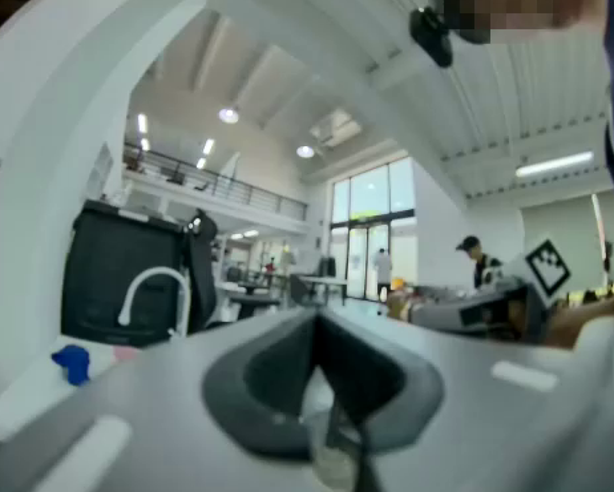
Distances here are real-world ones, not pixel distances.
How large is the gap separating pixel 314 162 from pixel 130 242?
7221 mm

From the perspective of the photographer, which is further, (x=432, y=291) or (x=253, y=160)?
(x=253, y=160)

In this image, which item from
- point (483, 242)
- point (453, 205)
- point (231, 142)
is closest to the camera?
point (483, 242)

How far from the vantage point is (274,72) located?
153.30 inches

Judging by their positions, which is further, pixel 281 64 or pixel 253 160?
pixel 253 160

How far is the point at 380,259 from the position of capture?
17.188 feet

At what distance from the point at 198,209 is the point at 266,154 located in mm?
6297

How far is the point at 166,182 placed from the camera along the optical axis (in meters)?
4.646

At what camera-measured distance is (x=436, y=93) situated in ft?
4.521

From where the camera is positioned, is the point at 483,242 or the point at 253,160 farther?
the point at 253,160

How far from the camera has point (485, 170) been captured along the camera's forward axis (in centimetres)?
244.8

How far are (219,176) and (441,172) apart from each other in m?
5.830

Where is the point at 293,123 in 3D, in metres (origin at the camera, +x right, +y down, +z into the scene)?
(-0.479, -3.934, 5.658)

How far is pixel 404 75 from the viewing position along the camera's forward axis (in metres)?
1.110

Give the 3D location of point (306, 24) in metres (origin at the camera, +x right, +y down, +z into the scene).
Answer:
(-0.019, -1.473, 0.855)

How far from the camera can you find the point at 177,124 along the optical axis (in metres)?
4.542

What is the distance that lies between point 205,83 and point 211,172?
2.736 m

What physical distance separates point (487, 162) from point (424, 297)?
2.910 metres

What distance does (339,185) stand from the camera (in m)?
6.966

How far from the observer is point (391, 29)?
33.26 inches

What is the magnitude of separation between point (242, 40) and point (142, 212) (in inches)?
204.02

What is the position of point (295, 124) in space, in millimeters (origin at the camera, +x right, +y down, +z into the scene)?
(-393, -3902, 5687)

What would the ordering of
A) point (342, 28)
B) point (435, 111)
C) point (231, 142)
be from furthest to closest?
point (231, 142) → point (435, 111) → point (342, 28)
